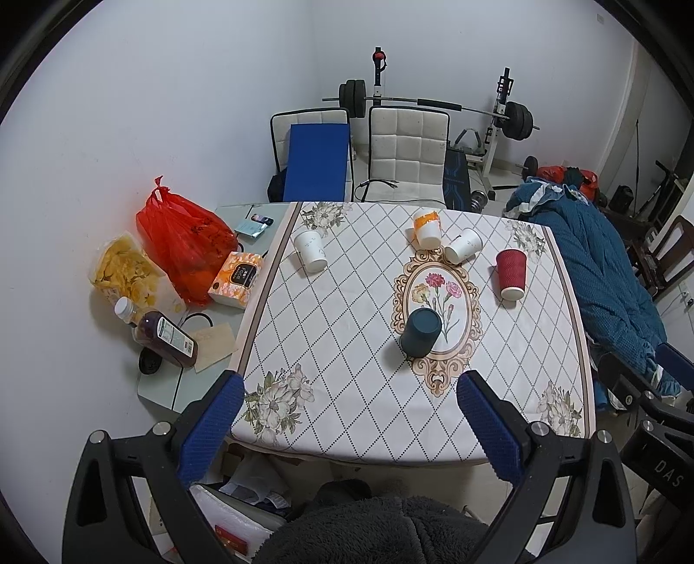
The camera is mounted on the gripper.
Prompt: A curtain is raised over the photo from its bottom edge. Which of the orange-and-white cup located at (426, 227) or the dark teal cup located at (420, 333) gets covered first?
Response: the dark teal cup

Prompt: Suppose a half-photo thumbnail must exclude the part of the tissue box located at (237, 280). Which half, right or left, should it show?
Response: right

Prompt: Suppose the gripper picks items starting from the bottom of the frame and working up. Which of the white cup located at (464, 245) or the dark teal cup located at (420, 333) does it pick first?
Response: the dark teal cup

